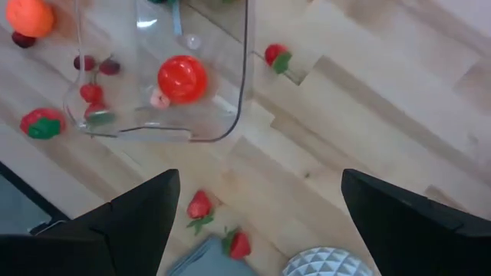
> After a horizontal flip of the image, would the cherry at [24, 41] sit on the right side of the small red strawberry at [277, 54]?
yes
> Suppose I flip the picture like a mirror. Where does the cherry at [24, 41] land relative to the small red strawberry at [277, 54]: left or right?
right
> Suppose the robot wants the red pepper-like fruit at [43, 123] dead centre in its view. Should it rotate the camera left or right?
left
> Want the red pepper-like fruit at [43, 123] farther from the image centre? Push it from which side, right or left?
right
